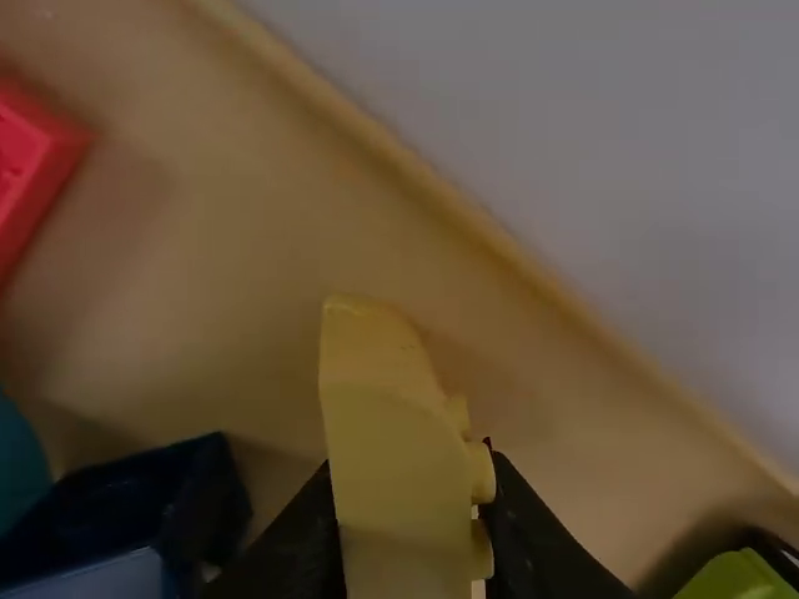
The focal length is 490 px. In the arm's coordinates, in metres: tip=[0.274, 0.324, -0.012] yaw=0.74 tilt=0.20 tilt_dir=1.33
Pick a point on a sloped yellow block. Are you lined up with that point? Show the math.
Sloped yellow block: pixel (388, 462)
Where the gripper would land: (412, 481)
Offset right in the image ~ -0.006 m
Offset up in the image ~ 0.018 m
Image right, in the arm's axes = (cos(yaw), sin(yaw)) = (cos(0.74), sin(0.74)) = (0.738, 0.674)
Image up, in the arm's axes = (-sin(yaw), cos(yaw)) = (-0.674, 0.738)
Move = offset right * image right + offset up * image up = -0.006 * (0.738, 0.674) + 0.018 * (-0.674, 0.738) = (-0.017, 0.009) m
Goal = tip + move = (0.274, 0.324) + (-0.017, 0.009) = (0.257, 0.333) m
Distance to move = sqrt((-0.017)**2 + 0.009**2) = 0.019 m
Lined up (within 0.02 m)? 0.019 < 0.02, so yes
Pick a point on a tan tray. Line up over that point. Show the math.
Tan tray: pixel (417, 167)
Where the gripper would land: (412, 481)
Offset right in the image ~ 0.002 m
Offset up in the image ~ 0.058 m
Image right, in the arm's axes = (cos(yaw), sin(yaw)) = (cos(0.74), sin(0.74)) = (0.738, 0.674)
Image up, in the arm's axes = (-sin(yaw), cos(yaw)) = (-0.674, 0.738)
Move = offset right * image right + offset up * image up = 0.002 * (0.738, 0.674) + 0.058 * (-0.674, 0.738) = (-0.038, 0.044) m
Goal = tip + move = (0.274, 0.324) + (-0.038, 0.044) = (0.236, 0.368) m
Distance to move = sqrt((-0.038)**2 + 0.044**2) = 0.058 m
Lined up before the move (within 0.02 m)? 0.058 >= 0.02, so no
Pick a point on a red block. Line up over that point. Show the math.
Red block: pixel (31, 162)
Where the gripper would land: (412, 481)
Offset right in the image ~ -0.052 m
Offset up in the image ~ 0.060 m
Image right, in the arm's axes = (cos(yaw), sin(yaw)) = (cos(0.74), sin(0.74)) = (0.738, 0.674)
Image up, in the arm's axes = (-sin(yaw), cos(yaw)) = (-0.674, 0.738)
Move = offset right * image right + offset up * image up = -0.052 * (0.738, 0.674) + 0.060 * (-0.674, 0.738) = (-0.079, 0.009) m
Goal = tip + move = (0.274, 0.324) + (-0.079, 0.009) = (0.195, 0.333) m
Distance to move = sqrt((-0.079)**2 + 0.009**2) = 0.080 m
Lined up before the move (within 0.02 m)? 0.080 >= 0.02, so no
